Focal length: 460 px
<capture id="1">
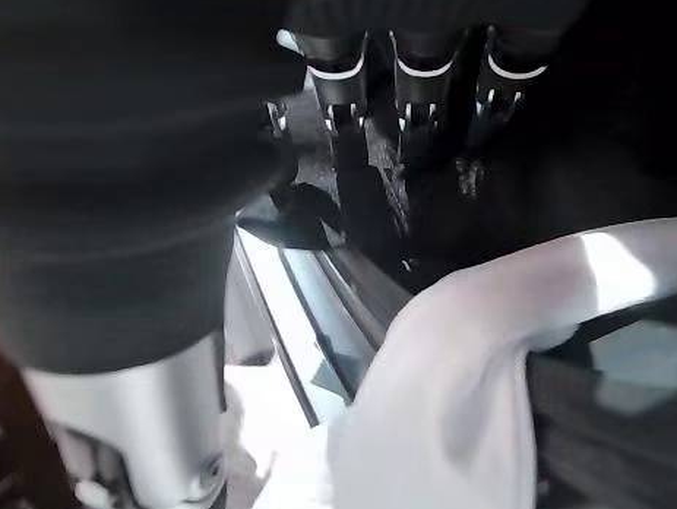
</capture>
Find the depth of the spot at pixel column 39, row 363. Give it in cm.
7.2 centimeters.

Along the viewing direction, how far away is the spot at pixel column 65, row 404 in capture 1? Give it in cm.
7.7 centimeters.

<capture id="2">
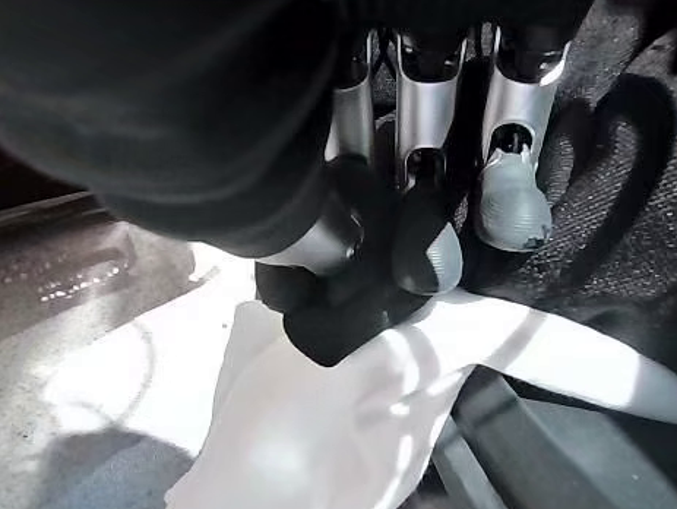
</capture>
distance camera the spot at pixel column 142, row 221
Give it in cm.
7.1 centimeters.

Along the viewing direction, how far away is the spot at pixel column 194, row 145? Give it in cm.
5.7 centimeters.

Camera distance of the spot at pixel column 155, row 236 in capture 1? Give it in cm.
6.4 centimeters.

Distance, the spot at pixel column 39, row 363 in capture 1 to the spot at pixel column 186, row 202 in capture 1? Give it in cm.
3.6 centimeters.

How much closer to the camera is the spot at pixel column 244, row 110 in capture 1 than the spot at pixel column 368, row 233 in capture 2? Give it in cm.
4.2 centimeters.

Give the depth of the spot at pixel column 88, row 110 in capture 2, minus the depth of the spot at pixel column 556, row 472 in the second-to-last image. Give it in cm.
-2.9 centimeters.

